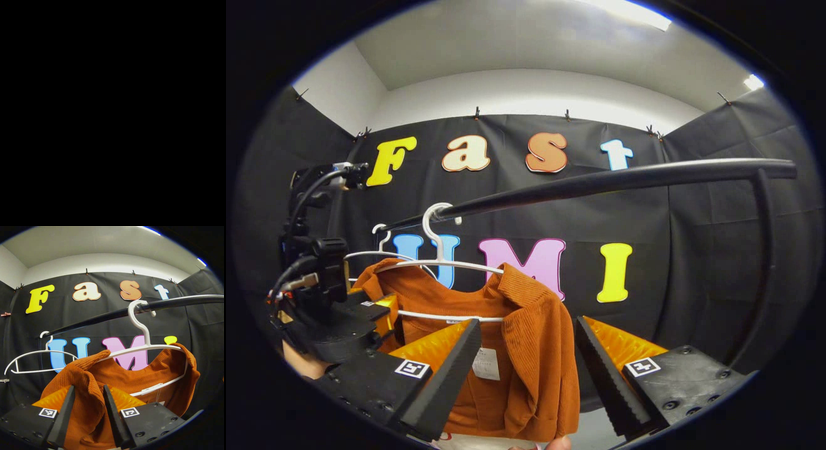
Operator: Which is closer: the point at (148, 353), the point at (53, 362)?
Robot: Looking at the point at (148, 353) and the point at (53, 362), what sits nearer the lens is the point at (53, 362).
Operator: Report the depth value at the point at (61, 360). (Unit: meters) Roughly is fine.
Robot: The picture puts the point at (61, 360) at a depth of 0.60 m.
Operator: Would the point at (77, 306) be more than 1 m from the camera in this shot? Write 1 for yes and 0 for no.
Robot: 0
